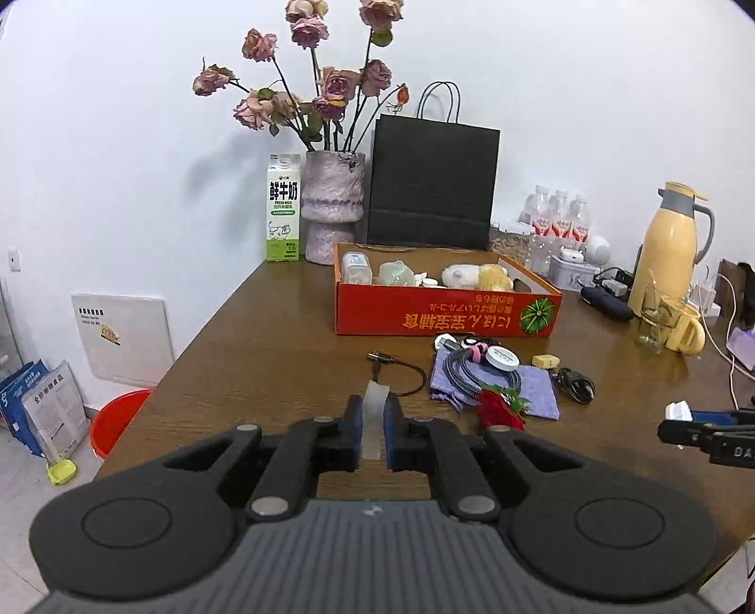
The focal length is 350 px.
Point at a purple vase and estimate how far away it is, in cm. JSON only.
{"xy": [334, 175], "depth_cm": 64.7}
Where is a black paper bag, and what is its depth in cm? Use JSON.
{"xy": [433, 171], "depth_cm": 65.8}
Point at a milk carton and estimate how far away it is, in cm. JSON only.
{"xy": [284, 169], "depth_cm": 66.8}
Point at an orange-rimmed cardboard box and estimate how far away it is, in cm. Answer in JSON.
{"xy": [365, 310], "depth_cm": 43.6}
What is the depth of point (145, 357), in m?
0.953
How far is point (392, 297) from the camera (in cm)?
43.2
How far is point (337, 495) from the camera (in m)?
0.230
